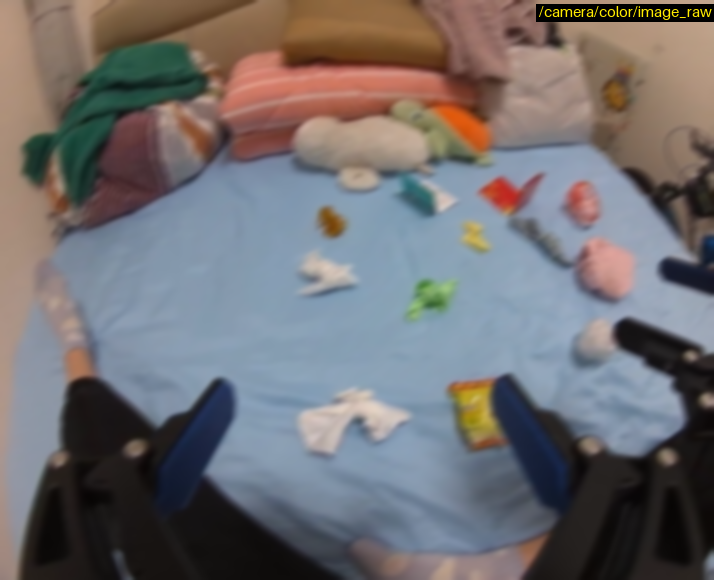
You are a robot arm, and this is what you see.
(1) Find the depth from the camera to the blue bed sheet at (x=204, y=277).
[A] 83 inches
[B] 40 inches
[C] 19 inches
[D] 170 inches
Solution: C
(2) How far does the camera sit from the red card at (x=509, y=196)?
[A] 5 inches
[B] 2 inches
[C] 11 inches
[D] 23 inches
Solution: D
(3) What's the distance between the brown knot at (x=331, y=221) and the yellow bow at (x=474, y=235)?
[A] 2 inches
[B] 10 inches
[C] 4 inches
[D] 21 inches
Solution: B
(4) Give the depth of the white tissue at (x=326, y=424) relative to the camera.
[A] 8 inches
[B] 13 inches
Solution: B
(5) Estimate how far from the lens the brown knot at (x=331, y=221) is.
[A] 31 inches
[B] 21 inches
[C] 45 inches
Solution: B
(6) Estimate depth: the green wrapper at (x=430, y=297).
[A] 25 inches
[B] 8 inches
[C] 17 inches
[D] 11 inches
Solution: C
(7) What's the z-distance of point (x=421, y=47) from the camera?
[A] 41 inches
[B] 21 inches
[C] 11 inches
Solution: B
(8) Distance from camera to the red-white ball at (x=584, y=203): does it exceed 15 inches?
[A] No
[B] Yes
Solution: B
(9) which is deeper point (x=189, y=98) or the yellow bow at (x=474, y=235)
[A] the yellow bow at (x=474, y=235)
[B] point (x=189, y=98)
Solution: B
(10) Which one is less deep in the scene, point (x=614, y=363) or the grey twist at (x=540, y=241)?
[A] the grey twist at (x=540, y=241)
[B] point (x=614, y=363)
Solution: B
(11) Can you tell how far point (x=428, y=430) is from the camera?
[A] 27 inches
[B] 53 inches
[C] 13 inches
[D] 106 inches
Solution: C
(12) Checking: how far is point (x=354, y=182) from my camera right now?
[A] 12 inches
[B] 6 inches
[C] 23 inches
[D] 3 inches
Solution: C
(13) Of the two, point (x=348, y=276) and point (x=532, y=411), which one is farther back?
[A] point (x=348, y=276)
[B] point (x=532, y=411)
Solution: A
